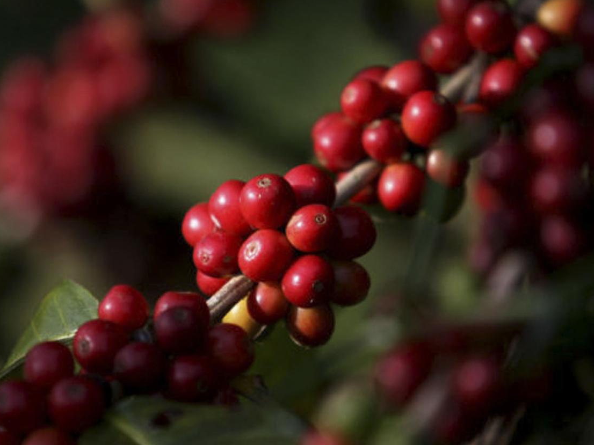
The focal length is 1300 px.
**What is the distance between the camera and the spot at pixel (229, 345) (millimetres)?**
The camera sees the spot at pixel (229, 345) at a depth of 321 mm.

**Where along the depth axis is the red coffee cherry at (403, 372), counting from the camera (millimetres)?**
From where the picture was taken, the red coffee cherry at (403, 372) is about 293 mm away.

**How far is the red coffee cherry at (403, 372) to the spot at pixel (244, 390) (millimetres)?**
The real-world distance between the red coffee cherry at (403, 372) and the spot at pixel (244, 390) is approximately 47 mm.

**What's the distance from my viewpoint to the spot at pixel (244, 390) (millimetres)?**
The estimated depth of the spot at pixel (244, 390) from the camera is 322 mm.

